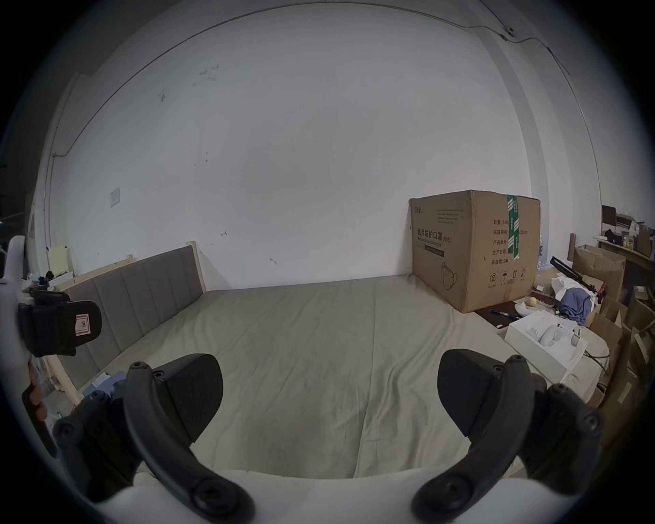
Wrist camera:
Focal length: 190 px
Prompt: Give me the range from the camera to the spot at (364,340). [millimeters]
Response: 605 millimeters.

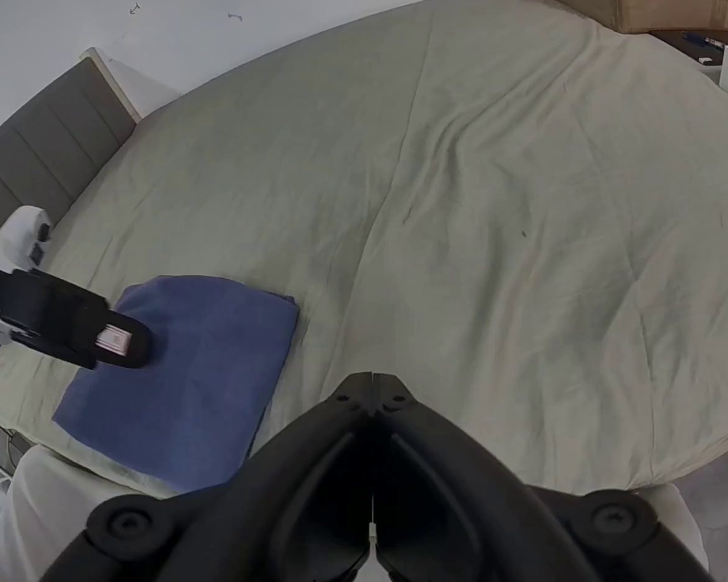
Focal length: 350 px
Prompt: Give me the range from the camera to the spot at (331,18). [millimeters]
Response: 877 millimeters.

